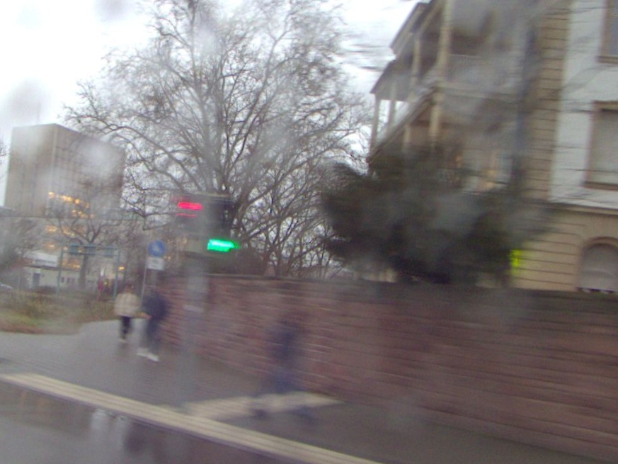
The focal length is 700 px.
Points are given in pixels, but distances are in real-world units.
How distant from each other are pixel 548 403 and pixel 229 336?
8301 mm

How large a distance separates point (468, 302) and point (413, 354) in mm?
1399

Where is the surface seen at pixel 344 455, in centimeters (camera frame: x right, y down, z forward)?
(44, 268, 878)

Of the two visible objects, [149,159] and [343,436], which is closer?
[343,436]

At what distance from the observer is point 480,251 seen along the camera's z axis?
12.0 m

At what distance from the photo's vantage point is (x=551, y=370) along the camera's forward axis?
38.4 feet

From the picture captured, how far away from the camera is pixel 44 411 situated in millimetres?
8508

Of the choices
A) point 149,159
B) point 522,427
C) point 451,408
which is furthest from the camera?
point 149,159

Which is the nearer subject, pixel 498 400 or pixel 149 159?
pixel 498 400

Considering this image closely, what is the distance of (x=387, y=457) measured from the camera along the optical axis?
908 centimetres

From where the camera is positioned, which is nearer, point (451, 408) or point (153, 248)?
point (451, 408)

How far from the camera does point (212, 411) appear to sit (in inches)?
416

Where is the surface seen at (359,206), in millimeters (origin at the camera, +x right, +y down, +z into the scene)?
(766, -375, 11832)

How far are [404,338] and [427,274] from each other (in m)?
1.20

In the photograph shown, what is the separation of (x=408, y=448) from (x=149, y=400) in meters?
4.03

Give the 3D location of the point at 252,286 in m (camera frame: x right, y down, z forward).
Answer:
(-1.40, 1.28, 17.18)

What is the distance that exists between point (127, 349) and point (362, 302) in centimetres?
706

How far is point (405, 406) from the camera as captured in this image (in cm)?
1313

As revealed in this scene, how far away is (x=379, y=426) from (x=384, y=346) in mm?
2398

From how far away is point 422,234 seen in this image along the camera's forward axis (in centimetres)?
1206

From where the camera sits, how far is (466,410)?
1236 centimetres

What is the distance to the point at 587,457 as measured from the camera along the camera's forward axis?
429 inches

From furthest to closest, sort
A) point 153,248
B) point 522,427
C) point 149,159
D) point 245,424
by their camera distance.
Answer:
point 149,159 > point 153,248 > point 522,427 > point 245,424
